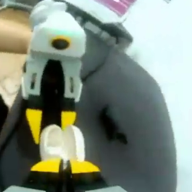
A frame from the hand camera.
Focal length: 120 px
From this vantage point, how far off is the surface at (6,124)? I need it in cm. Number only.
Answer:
13.9
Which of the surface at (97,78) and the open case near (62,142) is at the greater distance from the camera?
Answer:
surface at (97,78)
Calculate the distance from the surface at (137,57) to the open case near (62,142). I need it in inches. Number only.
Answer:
44.7
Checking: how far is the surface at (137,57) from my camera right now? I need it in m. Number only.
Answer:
1.092
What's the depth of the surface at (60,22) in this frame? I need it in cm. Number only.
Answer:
11.5
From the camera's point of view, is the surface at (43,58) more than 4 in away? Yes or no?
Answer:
yes
